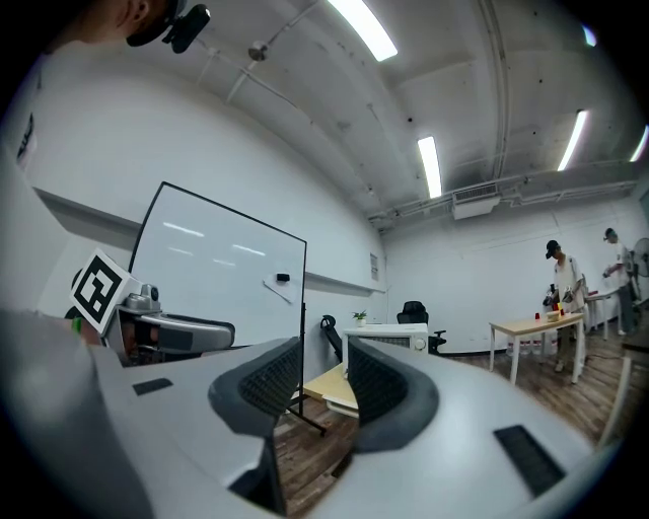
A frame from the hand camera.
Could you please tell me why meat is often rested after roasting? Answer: Resting lets the juices settle back into the meat, so less is lost when it is carved.
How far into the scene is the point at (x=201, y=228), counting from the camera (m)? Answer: around 0.7 m
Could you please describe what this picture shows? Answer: A wide fisheye view of a white-walled room with a whiteboard, desks, office chairs, long ceiling lights and people near a wooden-topped table, with dark gripper jaws in the foreground.
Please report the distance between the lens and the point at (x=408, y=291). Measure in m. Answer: around 3.1 m
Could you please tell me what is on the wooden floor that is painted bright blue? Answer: The floor is brown, not blue.
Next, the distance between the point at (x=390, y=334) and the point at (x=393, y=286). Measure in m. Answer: around 3.0 m
